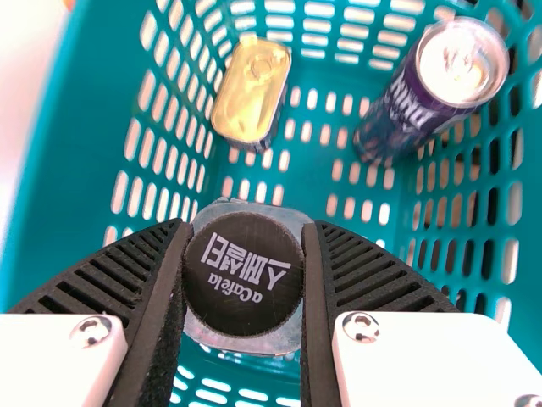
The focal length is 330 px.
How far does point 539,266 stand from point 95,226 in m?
0.236

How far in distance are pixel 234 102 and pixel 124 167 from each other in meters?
0.137

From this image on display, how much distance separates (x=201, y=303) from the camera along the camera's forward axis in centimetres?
10.0

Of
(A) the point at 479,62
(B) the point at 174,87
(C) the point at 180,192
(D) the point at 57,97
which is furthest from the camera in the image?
(C) the point at 180,192

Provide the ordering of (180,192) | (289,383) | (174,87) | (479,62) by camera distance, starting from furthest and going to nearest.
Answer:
(289,383)
(180,192)
(174,87)
(479,62)

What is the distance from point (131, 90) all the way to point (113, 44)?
0.028m

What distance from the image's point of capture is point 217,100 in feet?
1.003

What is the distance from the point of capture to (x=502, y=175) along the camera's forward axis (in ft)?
0.668

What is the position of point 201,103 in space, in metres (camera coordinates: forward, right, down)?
(0.292, -0.061, -0.084)

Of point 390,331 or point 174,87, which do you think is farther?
point 174,87

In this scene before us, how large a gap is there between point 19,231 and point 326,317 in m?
0.135

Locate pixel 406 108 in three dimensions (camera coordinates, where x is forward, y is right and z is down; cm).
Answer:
(21.8, 8.9, -5.9)

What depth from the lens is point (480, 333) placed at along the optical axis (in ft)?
0.211

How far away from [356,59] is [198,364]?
1.086 feet

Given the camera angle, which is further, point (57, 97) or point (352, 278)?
point (57, 97)

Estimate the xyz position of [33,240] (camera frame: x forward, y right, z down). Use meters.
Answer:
(0.145, -0.105, 0.019)

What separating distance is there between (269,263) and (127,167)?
0.141 m

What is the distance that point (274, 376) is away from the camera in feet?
1.019

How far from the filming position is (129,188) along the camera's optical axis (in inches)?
8.26

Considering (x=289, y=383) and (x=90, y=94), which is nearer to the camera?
(x=90, y=94)

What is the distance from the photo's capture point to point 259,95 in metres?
0.305

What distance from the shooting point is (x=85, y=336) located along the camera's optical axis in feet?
0.207

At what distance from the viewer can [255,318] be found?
99 millimetres
